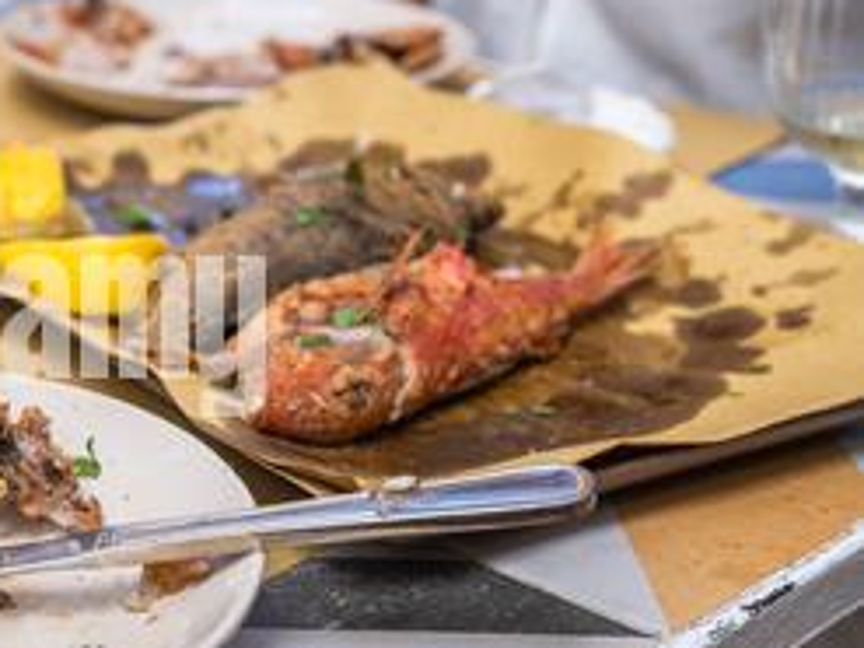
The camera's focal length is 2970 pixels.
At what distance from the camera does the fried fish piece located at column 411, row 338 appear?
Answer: It's about 0.988 meters away.
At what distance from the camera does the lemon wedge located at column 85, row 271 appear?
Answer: It's about 1.056 meters away.
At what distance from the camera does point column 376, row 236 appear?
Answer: It's about 1.107 meters away.
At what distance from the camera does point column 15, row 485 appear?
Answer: It's about 0.873 meters away.
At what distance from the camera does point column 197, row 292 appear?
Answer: It's about 1.040 meters away.
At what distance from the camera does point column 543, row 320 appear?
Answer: It's about 1.045 meters away.
